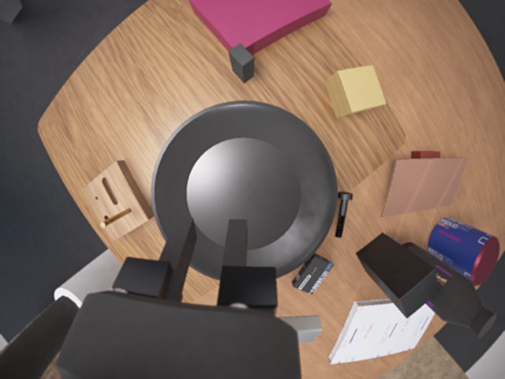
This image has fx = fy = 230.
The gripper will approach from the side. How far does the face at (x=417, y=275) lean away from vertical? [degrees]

0 deg.

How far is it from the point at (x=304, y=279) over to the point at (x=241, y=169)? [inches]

6in.

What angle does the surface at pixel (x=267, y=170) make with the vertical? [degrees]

90 deg.

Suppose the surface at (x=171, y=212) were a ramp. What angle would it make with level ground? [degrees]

24 deg.

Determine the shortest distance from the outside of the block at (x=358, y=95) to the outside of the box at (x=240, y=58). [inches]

3in.

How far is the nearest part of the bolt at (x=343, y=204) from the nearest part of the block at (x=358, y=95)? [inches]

3in.

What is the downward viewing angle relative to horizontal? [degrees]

80 deg.

